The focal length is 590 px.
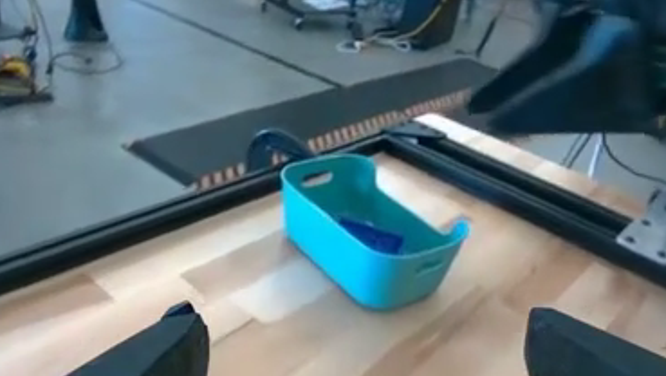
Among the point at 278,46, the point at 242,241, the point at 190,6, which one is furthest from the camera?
the point at 190,6

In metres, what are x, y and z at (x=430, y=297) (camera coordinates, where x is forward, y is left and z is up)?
(0.475, -0.079, -0.089)

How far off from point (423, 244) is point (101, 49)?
3389 millimetres

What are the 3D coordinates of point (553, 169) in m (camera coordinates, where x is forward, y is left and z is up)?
(0.741, -0.275, 0.023)

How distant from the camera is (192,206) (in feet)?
1.70

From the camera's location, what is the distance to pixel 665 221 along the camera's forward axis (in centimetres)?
59.8

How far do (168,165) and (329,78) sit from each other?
143.5 cm

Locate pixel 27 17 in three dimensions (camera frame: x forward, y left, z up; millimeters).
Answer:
(3493, 1819, 1014)

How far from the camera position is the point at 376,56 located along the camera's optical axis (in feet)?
13.33

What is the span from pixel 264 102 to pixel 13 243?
5.126ft

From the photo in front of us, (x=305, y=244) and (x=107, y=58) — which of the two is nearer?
(x=305, y=244)

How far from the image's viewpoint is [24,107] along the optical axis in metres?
2.65

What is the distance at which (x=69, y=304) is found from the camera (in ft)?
1.32

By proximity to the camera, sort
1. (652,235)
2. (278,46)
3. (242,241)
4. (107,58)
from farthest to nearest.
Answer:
1. (278,46)
2. (107,58)
3. (652,235)
4. (242,241)

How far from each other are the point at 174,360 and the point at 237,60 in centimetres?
366.6

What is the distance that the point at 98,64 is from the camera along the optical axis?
326.8cm

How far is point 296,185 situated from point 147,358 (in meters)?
0.44

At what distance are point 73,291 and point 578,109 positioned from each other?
13.84 inches

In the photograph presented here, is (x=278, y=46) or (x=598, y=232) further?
(x=278, y=46)

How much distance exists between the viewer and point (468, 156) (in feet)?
2.32

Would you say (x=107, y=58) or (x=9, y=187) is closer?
(x=9, y=187)

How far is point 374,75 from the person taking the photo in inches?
147.19

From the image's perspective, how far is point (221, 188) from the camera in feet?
1.81
